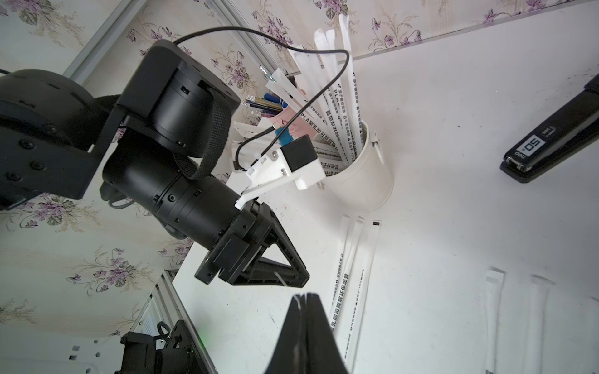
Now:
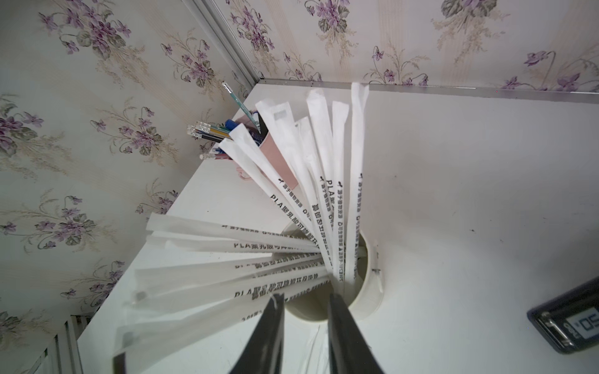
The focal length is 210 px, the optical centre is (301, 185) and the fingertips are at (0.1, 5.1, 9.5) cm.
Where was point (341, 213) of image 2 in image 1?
[344, 108]
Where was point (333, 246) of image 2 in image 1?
[344, 138]
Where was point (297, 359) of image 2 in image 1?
[329, 235]
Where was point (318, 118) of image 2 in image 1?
[322, 48]
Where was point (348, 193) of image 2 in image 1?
[347, 89]
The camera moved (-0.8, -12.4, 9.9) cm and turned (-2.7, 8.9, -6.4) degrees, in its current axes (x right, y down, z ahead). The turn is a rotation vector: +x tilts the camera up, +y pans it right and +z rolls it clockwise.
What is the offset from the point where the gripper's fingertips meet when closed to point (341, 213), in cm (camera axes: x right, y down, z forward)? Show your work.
In image 1: (344, 108)
Lens distortion: small, but non-square pixels can throw off triangulation
Depth by eye ≈ 17.7 cm
Right of the camera ≈ 3.4 cm
Down from the camera ≈ 2.2 cm
Offset = (right, down, depth) − fingertips = (3.4, 2.2, 17.7) − (0.1, 5.1, 9.5) = (3.3, -2.9, 8.2) cm
Would closing now pinch that exact spot? no
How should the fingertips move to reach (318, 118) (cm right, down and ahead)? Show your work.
In image 1: (322, 48)
Lens distortion: small, but non-square pixels can throw off triangulation
Depth by eye ≈ 15.5 cm
Right of the camera ≈ 1.3 cm
Down from the camera ≈ -4.6 cm
Offset = (right, down, depth) − fingertips = (1.3, -4.6, 15.5) − (0.1, 5.1, 9.5) = (1.2, -9.7, 6.0) cm
Would closing now pinch that exact spot? no
